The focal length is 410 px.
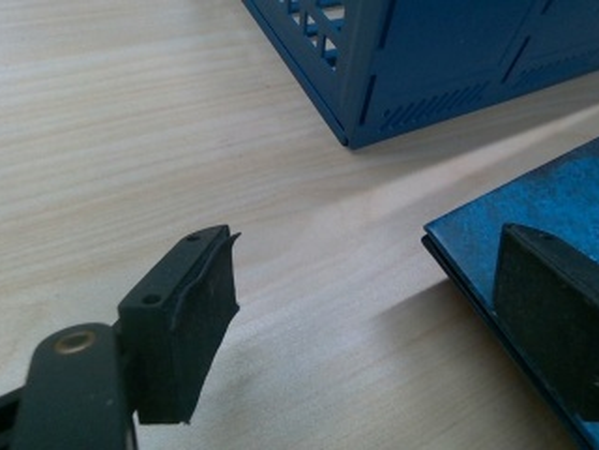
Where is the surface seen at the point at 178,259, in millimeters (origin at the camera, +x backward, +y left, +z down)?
(-82, 24, 7)

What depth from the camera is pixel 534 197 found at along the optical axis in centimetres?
11.5

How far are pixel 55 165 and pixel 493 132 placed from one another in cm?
19.6

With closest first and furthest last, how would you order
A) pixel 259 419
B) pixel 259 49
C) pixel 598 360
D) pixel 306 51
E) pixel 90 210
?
pixel 598 360
pixel 259 419
pixel 90 210
pixel 306 51
pixel 259 49

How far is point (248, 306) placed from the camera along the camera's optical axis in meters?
0.139

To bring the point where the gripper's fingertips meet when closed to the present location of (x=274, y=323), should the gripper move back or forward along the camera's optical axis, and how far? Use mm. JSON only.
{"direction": "forward", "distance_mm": 25}

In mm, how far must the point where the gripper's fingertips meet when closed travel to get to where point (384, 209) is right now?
58

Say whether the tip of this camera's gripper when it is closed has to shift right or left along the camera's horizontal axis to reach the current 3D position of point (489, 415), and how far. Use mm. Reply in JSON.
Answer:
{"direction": "right", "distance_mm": 43}

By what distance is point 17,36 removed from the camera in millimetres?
201

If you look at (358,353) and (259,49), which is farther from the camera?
(259,49)

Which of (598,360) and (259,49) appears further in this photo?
(259,49)

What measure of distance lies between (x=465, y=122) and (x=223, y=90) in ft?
0.390

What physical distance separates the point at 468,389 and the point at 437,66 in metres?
0.121

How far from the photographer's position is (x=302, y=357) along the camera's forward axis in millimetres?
132

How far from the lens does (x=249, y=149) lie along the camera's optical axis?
176 millimetres

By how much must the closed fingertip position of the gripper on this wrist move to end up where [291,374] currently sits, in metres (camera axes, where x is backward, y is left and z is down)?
(-0.017, 0.020, 0.041)

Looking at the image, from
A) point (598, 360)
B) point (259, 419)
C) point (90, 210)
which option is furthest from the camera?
point (90, 210)

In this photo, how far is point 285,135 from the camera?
7.14 inches

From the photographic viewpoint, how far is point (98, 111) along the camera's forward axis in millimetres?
180

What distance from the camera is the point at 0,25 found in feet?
0.672

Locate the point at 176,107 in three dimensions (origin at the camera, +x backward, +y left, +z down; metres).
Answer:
(-0.185, 0.055, -0.052)

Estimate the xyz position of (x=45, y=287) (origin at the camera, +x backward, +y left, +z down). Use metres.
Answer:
(-0.138, 0.083, 0.021)

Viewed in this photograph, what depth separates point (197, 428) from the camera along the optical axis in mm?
119

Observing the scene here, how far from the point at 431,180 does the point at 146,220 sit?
118 mm

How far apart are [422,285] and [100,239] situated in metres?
0.118
